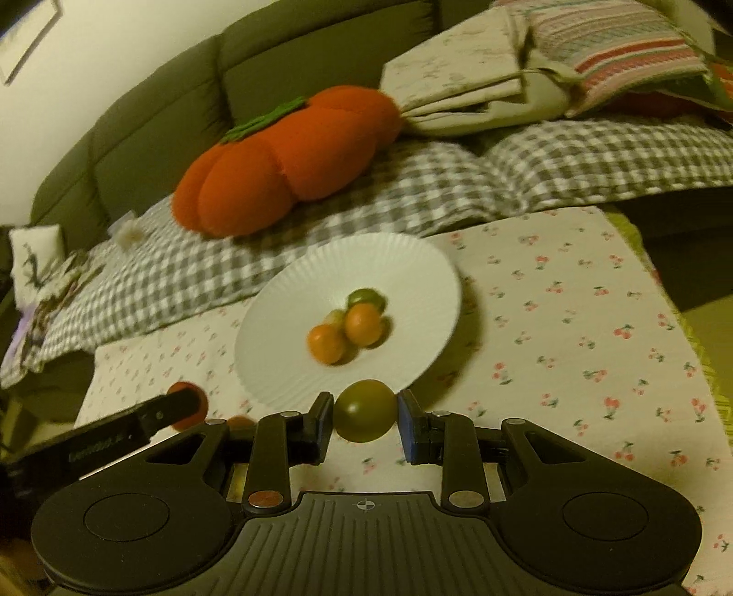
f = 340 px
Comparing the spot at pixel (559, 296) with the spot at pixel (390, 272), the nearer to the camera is the spot at pixel (559, 296).
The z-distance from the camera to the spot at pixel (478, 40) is 397mm.
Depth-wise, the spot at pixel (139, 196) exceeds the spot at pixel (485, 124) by 413mm.
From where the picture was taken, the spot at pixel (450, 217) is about 343mm away.
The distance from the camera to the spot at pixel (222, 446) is 78mm.
